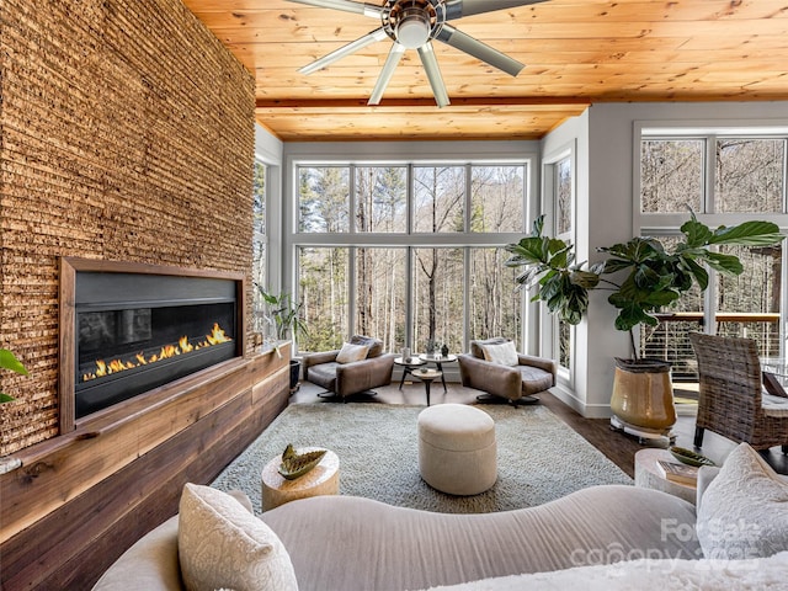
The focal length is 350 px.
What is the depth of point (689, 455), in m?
1.76
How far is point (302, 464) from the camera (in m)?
1.86
